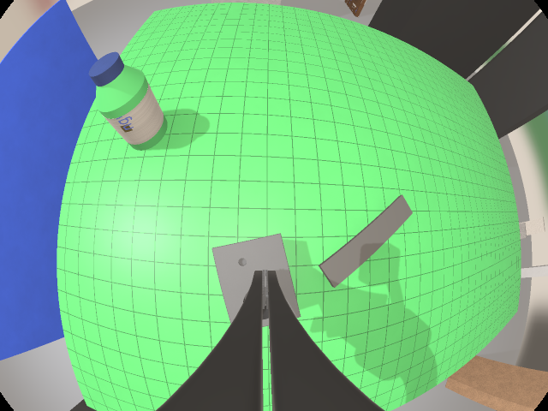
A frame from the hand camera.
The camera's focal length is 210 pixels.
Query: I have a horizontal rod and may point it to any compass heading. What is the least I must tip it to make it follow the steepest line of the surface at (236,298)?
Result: Approx. 0°.
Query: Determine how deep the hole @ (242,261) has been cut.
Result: Approx. 4 millimeters.
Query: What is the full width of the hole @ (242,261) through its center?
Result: Approx. 6 millimeters.
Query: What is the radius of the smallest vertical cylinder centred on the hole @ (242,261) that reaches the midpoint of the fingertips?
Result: Approx. 16 millimeters.
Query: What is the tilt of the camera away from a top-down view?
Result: Approx. 15°.
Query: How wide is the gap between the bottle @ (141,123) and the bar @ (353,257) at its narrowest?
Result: Approx. 220 millimeters.
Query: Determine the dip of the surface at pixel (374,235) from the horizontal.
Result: Approx. 0°.
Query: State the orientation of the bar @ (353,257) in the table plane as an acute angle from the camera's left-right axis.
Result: Approx. 34°.
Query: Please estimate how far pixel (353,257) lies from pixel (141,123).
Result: Approx. 251 millimeters.
